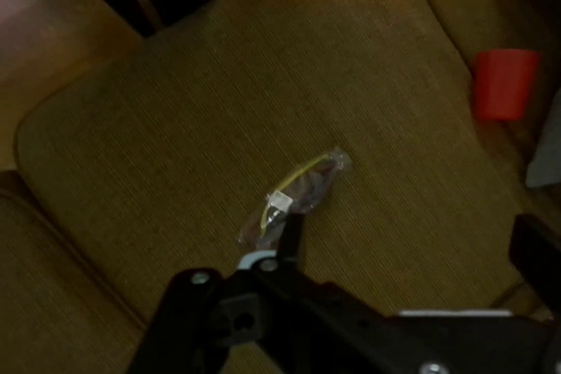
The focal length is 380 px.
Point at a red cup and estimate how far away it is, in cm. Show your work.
Position in the image: (503, 86)
Edge pixels: (503, 121), (505, 48)
Size in the image = √((505 - 503)² + (121 - 48)²) = 73 px
Real size ≈ 8.9 cm
Distance from the camera = focal length · real size / size in the image = 380 · 8.9 / 73 = 46.3 cm
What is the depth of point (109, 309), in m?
0.431
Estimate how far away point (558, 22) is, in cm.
52.7
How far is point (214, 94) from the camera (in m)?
0.458
